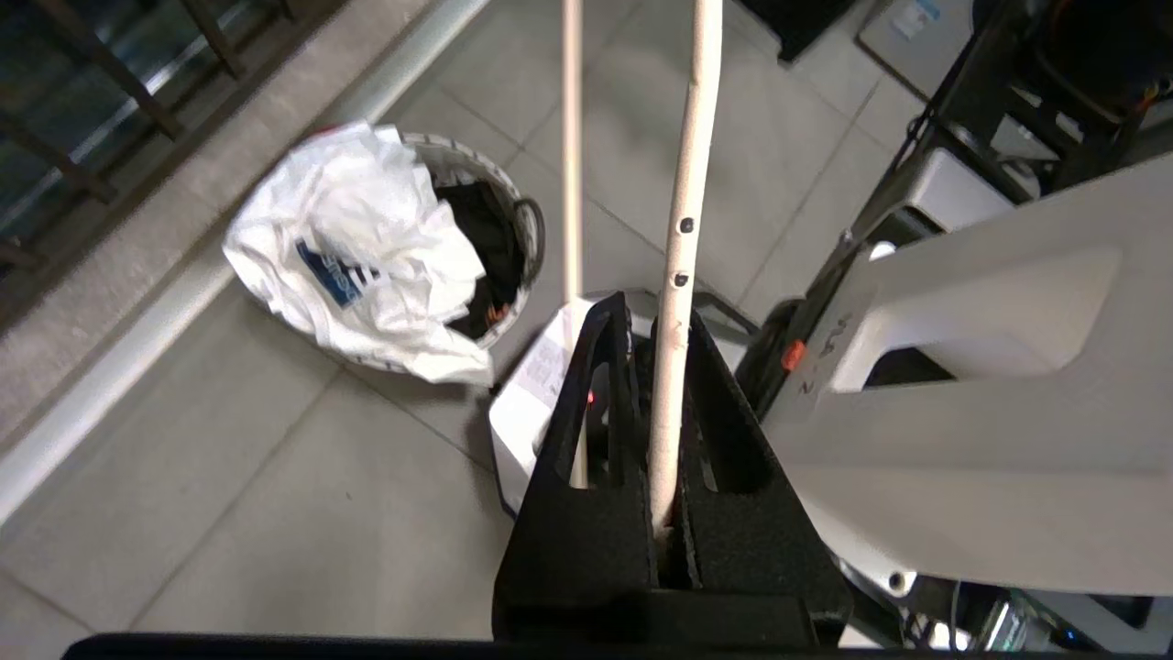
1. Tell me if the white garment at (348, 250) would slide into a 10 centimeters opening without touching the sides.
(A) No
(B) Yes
(A) No
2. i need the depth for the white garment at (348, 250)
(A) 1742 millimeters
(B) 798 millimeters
(B) 798 millimeters
